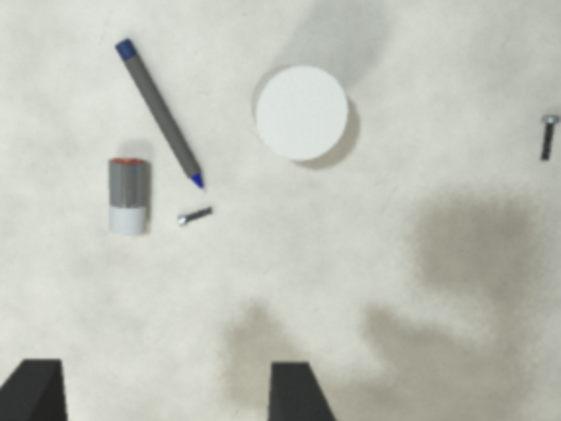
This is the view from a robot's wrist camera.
As the crow flies, the bolt near [193, 215] to the point at [147, 275] is 6.4 centimetres.
Relative to the camera, the bolt near [193, 215] sits at a depth of 36.4 centimetres.
The depth at the battery near [127, 195] is 33.6 centimetres.
In the depth comparison of the point at [295, 28] and the cylinder near [299, 110], the closer one is the cylinder near [299, 110].
The point at [454, 170] has a depth from the camera of 38.2 centimetres.
